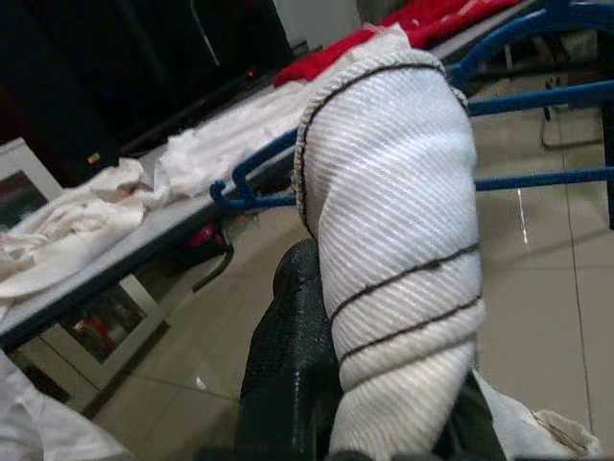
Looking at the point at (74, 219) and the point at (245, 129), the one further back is the point at (245, 129).
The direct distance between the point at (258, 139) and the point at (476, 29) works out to 42.8 centimeters.
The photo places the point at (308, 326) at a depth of 6.5 centimeters.
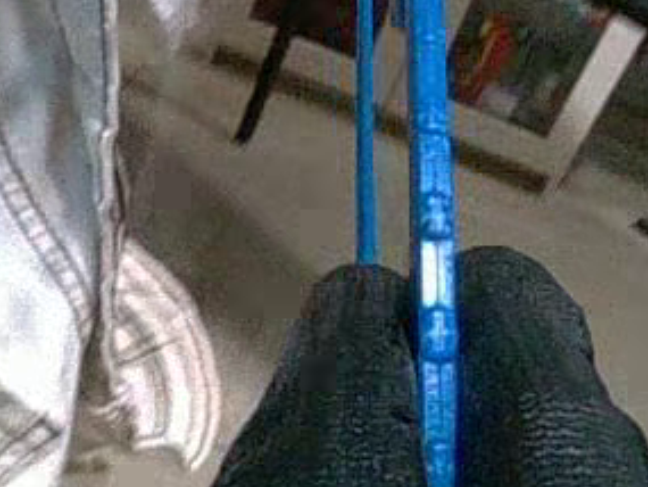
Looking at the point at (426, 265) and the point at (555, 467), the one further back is the point at (426, 265).
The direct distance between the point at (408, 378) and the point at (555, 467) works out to 1.4 centimeters.
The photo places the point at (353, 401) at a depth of 6.9 centimeters.
